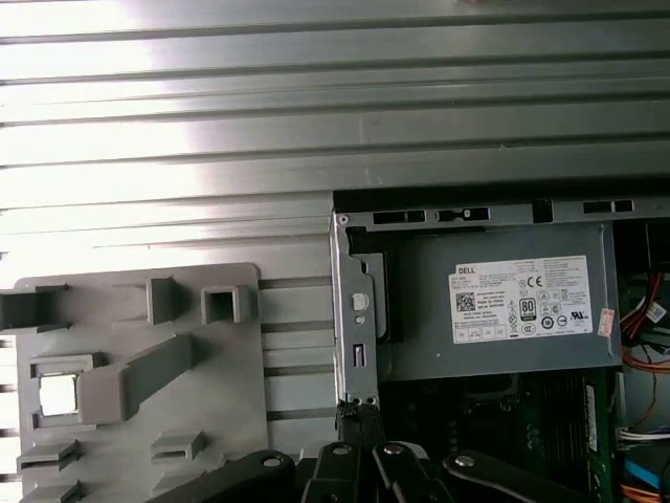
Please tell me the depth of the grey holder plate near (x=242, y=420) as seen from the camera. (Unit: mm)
369 millimeters.
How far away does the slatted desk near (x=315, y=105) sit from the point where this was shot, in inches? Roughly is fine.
15 inches.
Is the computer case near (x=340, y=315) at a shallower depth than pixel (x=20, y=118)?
Yes.
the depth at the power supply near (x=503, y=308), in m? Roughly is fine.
0.22 meters.
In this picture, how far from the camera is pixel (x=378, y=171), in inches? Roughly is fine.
15 inches.
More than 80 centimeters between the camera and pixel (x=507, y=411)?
No.
